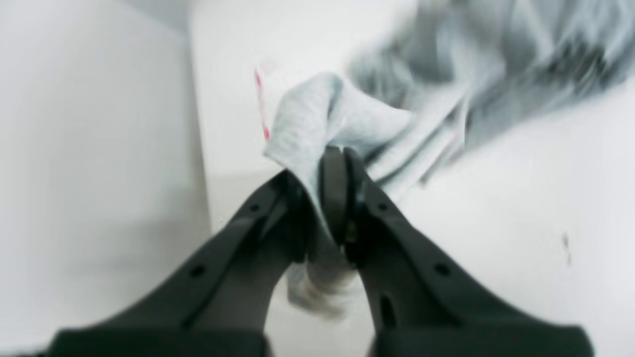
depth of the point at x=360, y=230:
92 millimeters
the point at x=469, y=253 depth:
265 millimeters
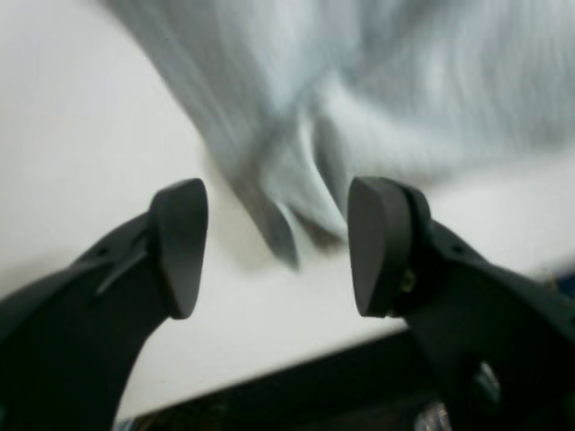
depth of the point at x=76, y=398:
65 millimeters
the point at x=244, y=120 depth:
212 millimeters
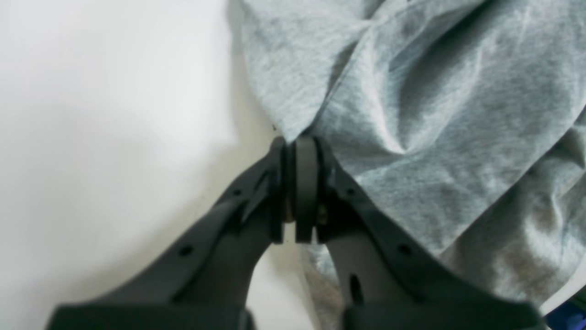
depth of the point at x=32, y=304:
171 millimeters
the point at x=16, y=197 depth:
170 millimeters
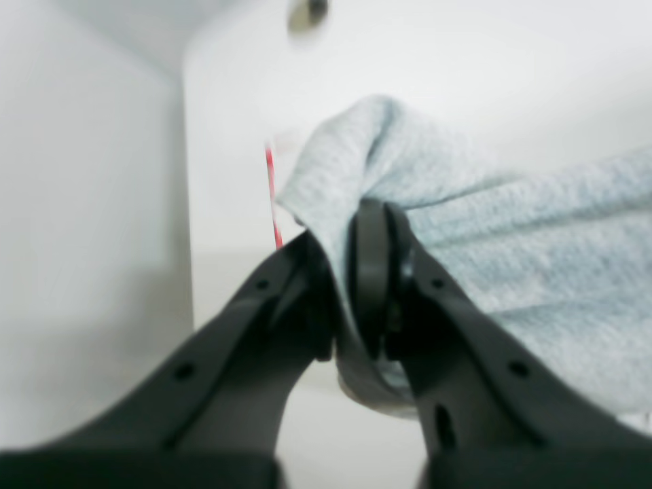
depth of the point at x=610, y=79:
284 millimeters
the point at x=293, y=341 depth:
90 millimeters
